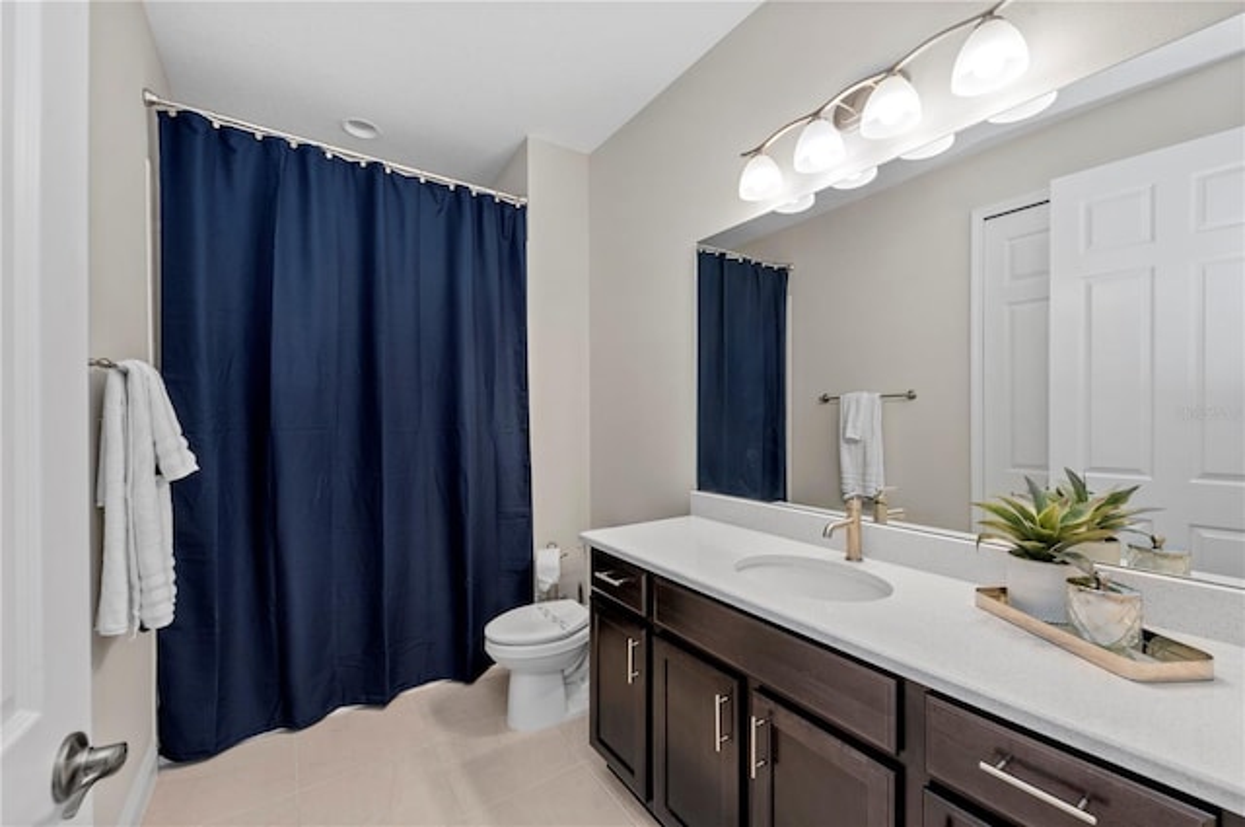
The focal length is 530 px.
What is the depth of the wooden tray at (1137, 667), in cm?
83.7
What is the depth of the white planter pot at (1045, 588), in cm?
101.3
